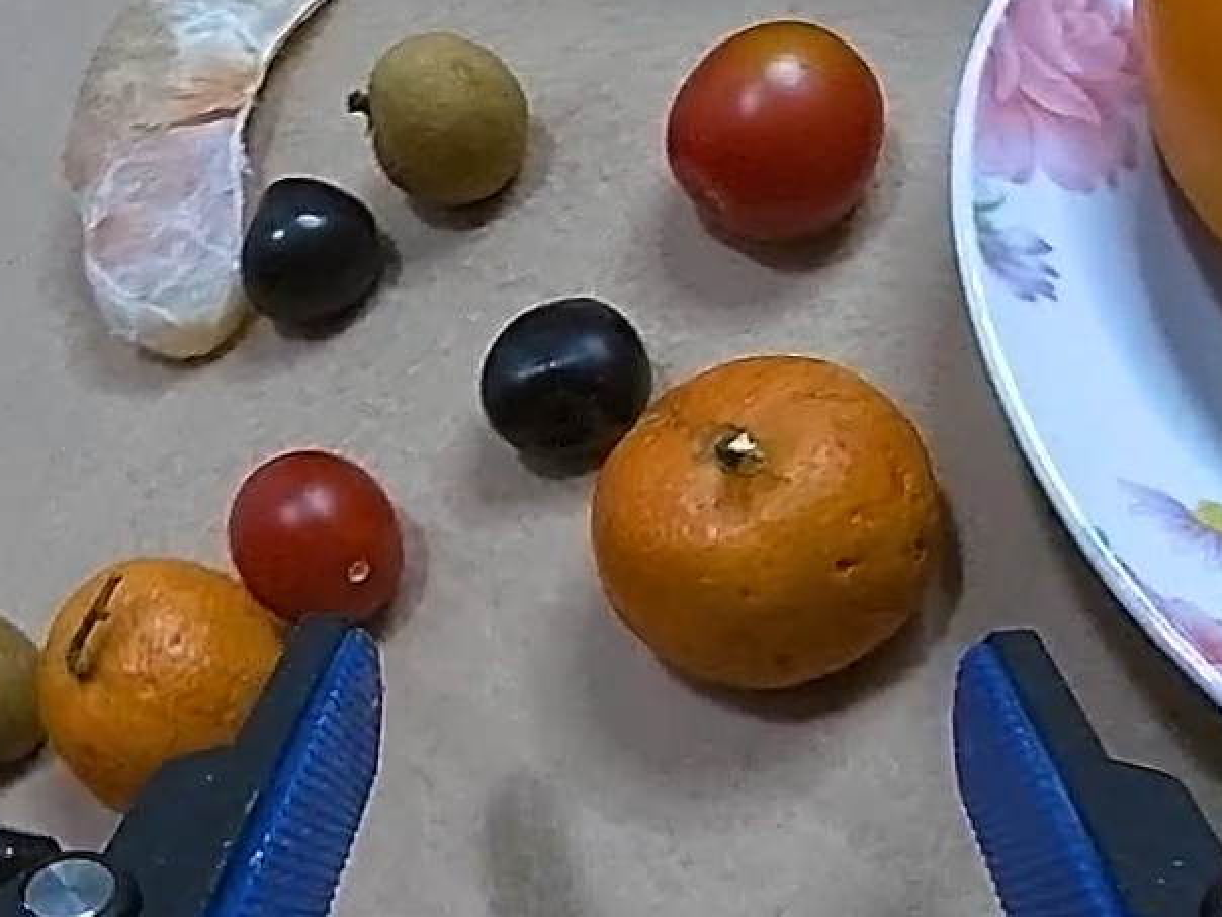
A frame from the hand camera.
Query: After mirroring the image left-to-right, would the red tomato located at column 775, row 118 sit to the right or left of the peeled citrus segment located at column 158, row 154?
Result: left
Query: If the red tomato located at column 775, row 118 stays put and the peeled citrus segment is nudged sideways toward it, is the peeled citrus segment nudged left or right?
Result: right
